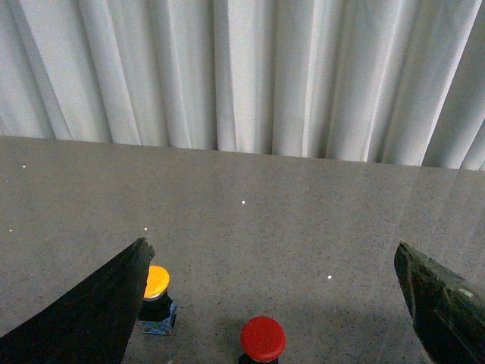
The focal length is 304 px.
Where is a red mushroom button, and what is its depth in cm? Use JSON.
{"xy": [263, 337], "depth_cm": 25.9}
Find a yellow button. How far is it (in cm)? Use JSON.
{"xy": [157, 283], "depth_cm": 30.2}
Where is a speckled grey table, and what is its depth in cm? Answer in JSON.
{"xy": [303, 220], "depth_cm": 50.9}
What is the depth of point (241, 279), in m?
0.399
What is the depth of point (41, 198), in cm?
57.3
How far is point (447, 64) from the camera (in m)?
0.546
